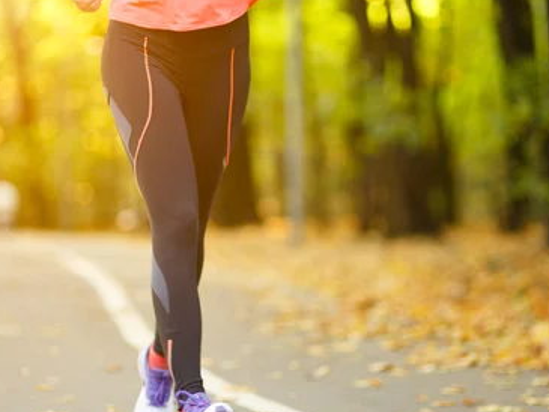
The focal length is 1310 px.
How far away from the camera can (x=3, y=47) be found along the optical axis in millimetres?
43712

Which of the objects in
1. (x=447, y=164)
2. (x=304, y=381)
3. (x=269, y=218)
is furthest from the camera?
(x=269, y=218)

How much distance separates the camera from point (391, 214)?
1019 inches

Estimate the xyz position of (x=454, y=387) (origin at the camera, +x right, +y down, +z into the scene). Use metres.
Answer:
(0.97, 0.97, 7.06)

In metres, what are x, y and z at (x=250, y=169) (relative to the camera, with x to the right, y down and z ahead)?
(-0.62, -0.94, 33.49)

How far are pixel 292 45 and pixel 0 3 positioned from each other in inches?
693

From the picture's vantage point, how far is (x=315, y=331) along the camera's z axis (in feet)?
33.6

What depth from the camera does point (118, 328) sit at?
31.5 ft

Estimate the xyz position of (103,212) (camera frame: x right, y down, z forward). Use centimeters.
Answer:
(-849, 34, 6468)

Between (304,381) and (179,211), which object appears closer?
(179,211)

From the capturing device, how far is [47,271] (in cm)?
1622

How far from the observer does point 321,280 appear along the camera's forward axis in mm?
16218

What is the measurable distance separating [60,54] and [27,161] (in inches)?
348

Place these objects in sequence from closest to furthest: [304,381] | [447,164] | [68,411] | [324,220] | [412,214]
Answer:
1. [68,411]
2. [304,381]
3. [412,214]
4. [447,164]
5. [324,220]

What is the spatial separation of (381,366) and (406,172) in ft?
58.7

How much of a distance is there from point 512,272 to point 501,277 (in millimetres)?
624

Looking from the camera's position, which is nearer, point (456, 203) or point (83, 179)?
point (456, 203)

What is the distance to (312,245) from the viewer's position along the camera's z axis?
84.4ft

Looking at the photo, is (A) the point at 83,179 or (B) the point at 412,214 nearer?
(B) the point at 412,214

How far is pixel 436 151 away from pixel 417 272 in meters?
16.5

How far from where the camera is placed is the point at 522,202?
31.4 meters

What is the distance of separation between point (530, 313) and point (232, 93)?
22.5 feet

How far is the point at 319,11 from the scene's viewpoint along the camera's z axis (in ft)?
128
